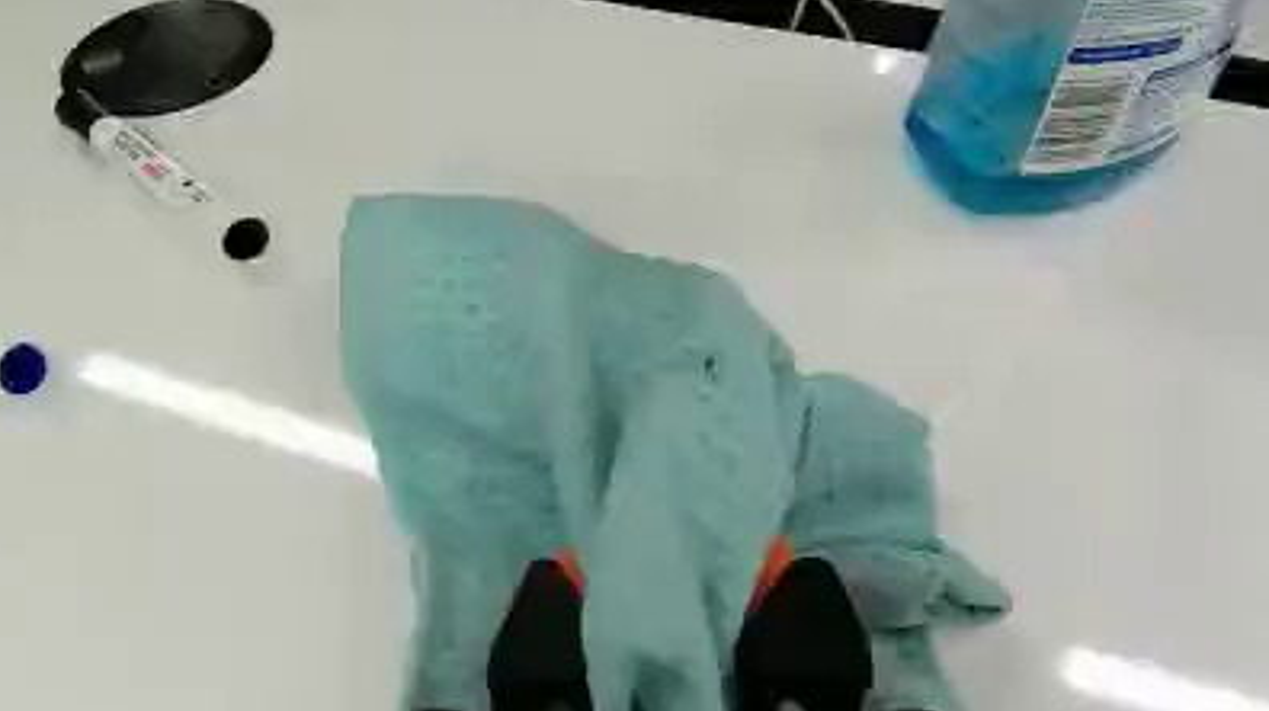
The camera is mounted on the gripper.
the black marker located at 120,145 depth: 30.6 cm
